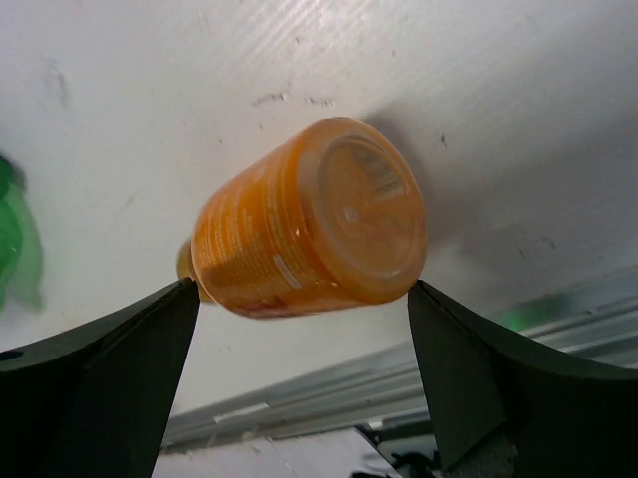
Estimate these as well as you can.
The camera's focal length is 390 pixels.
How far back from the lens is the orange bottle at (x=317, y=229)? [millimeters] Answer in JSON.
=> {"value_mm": 109}
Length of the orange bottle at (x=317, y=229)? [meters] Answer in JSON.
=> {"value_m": 0.086}
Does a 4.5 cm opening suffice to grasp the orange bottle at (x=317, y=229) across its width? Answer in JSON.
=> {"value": false}
